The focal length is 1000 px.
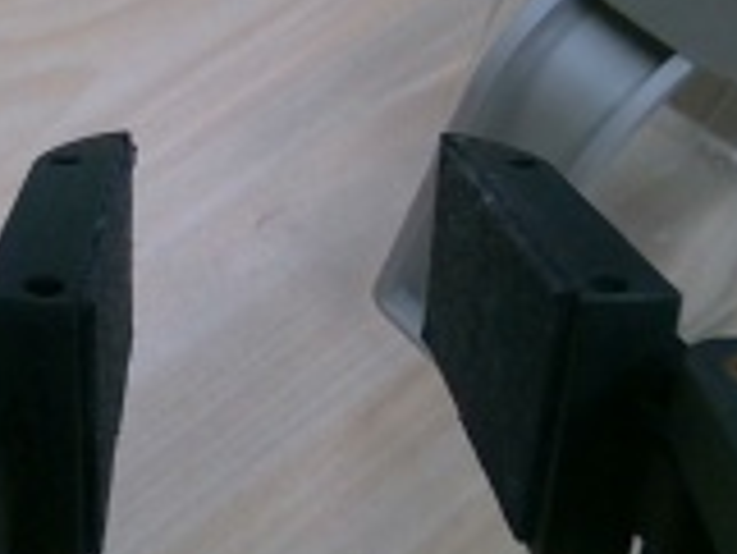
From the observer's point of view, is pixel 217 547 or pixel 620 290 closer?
pixel 620 290

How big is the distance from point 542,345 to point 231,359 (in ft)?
0.41

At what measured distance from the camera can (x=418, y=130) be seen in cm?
24.5

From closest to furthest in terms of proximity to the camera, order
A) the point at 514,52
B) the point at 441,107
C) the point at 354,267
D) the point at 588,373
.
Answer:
the point at 588,373
the point at 514,52
the point at 354,267
the point at 441,107

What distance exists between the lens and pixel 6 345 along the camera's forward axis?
7.8 centimetres

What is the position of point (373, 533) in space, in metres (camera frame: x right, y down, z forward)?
(0.000, 0.047, 0.189)

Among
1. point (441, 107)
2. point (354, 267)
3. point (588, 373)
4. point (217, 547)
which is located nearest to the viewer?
point (588, 373)

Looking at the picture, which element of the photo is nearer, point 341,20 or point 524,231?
point 524,231

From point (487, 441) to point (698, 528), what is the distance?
0.081 feet

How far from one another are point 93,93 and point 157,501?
0.10 meters

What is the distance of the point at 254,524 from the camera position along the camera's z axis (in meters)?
0.18

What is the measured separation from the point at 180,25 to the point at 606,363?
191mm

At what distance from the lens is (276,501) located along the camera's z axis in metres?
0.19

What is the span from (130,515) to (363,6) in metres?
0.15

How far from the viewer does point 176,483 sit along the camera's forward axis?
18.5 centimetres

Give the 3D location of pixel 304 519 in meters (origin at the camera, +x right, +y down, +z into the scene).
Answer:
(-0.013, 0.045, 0.188)

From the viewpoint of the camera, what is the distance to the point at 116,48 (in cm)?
24.0

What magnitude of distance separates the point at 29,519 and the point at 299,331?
4.97 inches

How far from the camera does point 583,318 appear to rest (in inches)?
3.26

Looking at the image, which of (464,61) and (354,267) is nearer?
(354,267)

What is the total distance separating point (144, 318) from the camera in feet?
0.66

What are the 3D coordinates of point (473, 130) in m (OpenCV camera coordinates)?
(0.015, -0.022, 0.148)

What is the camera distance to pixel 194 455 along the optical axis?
0.19m
